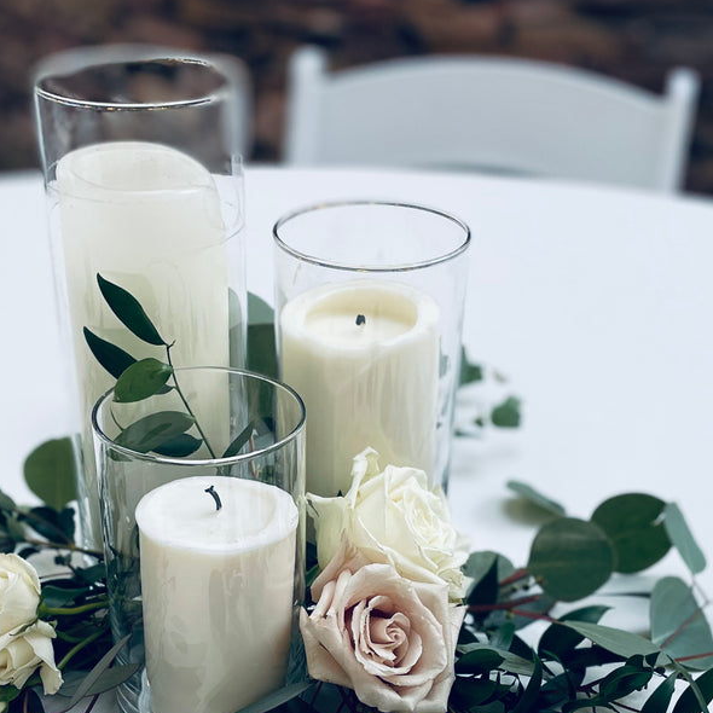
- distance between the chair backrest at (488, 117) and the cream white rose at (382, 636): 97.9 cm.
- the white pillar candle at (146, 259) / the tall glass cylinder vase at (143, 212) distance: 2.1 cm.
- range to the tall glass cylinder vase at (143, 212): 78.6 cm.
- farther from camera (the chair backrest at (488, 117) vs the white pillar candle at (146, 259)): The chair backrest.
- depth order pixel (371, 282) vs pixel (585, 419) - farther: Pixel (585, 419).
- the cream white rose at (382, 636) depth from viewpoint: 74.3 cm.
